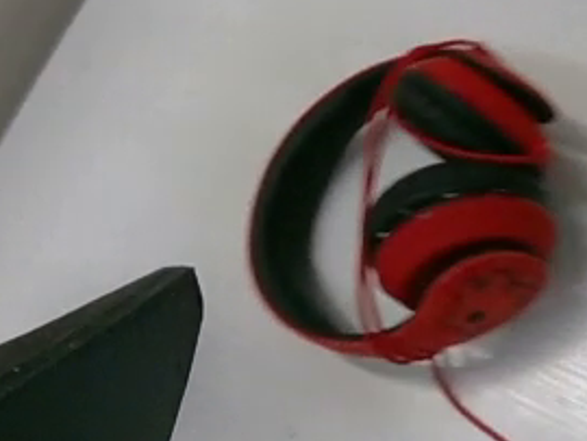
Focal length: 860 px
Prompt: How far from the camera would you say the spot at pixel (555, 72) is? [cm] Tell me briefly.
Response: From the viewpoint of this photo, the spot at pixel (555, 72) is 45.1cm away.

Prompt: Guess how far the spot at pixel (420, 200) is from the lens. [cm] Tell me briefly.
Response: The estimated depth of the spot at pixel (420, 200) from the camera is 37.3cm.

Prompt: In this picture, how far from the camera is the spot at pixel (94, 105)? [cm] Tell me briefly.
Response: The spot at pixel (94, 105) lies at roughly 68.6cm from the camera.

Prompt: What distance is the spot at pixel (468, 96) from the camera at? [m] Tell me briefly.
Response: Along the camera's viewing axis, the spot at pixel (468, 96) is 0.390m out.

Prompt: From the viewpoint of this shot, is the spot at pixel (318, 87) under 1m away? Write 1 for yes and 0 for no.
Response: 1

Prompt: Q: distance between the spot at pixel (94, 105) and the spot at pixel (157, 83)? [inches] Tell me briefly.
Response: The spot at pixel (94, 105) and the spot at pixel (157, 83) sit about 2.5in from each other.

